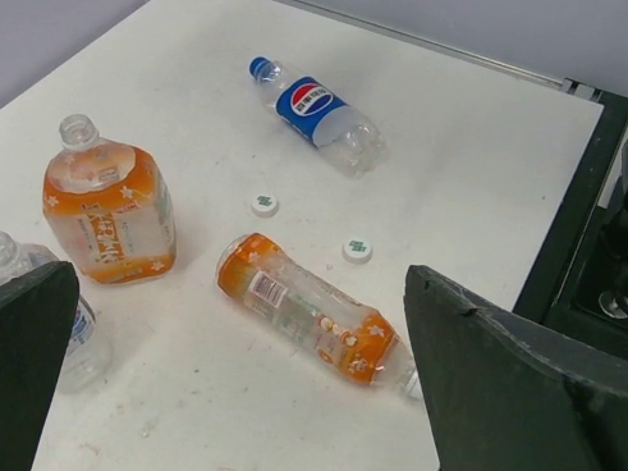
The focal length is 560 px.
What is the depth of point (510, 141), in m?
0.686
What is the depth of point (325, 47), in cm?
82.6
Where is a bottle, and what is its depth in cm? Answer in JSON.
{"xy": [108, 211], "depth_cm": 49.0}
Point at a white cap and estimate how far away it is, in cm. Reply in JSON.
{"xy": [357, 246], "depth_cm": 59.4}
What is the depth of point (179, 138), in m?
0.719
